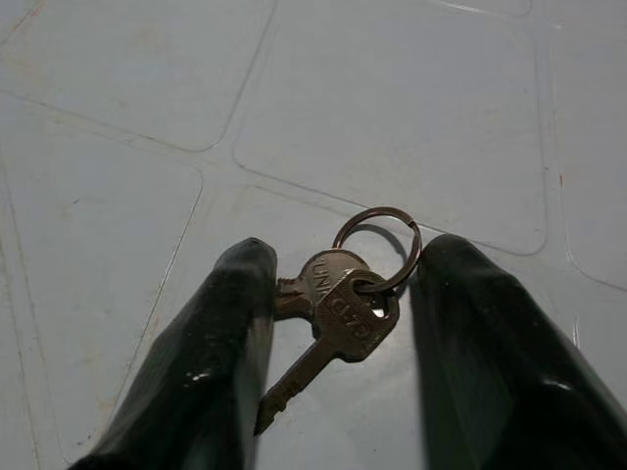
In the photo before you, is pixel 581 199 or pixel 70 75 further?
pixel 70 75

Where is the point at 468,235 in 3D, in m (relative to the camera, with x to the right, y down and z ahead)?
(0.048, 0.002, 0.117)

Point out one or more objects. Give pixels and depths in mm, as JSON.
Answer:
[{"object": "keys", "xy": [338, 305], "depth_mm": 102}, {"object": "table", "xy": [393, 107], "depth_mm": 142}]

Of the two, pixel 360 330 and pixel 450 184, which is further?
pixel 450 184

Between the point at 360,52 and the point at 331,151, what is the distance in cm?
5.1

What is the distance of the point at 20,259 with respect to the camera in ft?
0.38

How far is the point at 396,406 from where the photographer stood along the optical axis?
9.5cm

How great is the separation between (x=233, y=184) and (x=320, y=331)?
0.182 ft

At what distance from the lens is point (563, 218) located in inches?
4.74

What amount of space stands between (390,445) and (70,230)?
10.7 cm

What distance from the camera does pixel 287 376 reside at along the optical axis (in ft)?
0.32

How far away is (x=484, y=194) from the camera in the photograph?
0.409 feet

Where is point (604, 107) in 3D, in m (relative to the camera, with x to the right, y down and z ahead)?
(0.109, -0.045, 0.143)

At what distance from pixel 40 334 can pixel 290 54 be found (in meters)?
0.13

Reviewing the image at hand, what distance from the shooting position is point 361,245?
0.12 metres

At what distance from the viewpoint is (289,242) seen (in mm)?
117

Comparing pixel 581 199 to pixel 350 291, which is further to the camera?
pixel 581 199

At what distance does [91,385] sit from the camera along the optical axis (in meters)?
0.10
